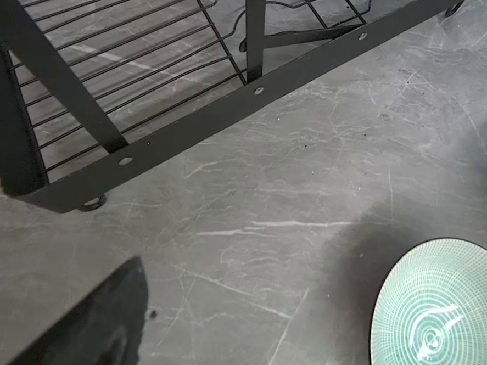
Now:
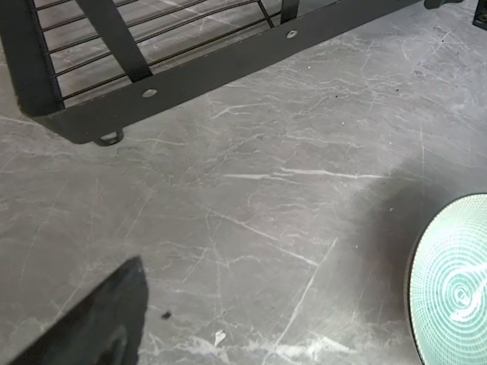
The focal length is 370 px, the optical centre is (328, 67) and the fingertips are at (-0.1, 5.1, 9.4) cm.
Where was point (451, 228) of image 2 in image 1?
[416, 272]
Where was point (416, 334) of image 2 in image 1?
out of view
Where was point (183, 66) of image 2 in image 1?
[158, 132]
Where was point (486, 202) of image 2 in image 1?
[446, 246]
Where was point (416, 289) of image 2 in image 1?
[384, 337]
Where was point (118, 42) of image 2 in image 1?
[89, 116]
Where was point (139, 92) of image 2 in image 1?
[116, 161]
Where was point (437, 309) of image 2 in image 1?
[406, 355]
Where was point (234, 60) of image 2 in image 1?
[205, 121]
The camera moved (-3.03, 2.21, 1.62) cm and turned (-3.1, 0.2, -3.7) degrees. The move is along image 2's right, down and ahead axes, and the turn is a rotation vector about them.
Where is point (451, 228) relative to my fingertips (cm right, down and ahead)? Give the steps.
Match in image 1: (416, 272)
Lens distortion: small
With the camera's turn undone = (416, 272) rotated by (3.1, -0.2, 3.7) degrees = (400, 251)
Disparity in x = 400 - 451 = -51 px
Pixels from centre = 400 - 328 = 72 px
Depth = (focal length · move right - pixels from centre · move ahead) / disparity = (370 · (-3.03) - 72 · 1.62) / (-51) = (-1121.1 - 116.64) / (-51) = -1237.74 / (-51) = 24.3 cm
Right of the camera ≈ 8.1 cm
Down from the camera ≈ 9.9 cm
Offset = (right, down, depth) - fingertips = (8.1, 9.9, 24.3) - (-0.1, 5.1, 9.4) = (8.2, 4.8, 14.9) cm
Between the fingers? no
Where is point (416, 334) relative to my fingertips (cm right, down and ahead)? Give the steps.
Match in image 1: out of view, so can't triangulate
Depth by eye ≈ 20.3 cm
Right of the camera ≈ 4.9 cm
Down from the camera ≈ 13.7 cm
Offset = (right, down, depth) - fingertips = (4.9, 13.7, 20.3) - (-0.1, 5.1, 9.4) = (5.0, 8.6, 10.9) cm
Between the fingers? no
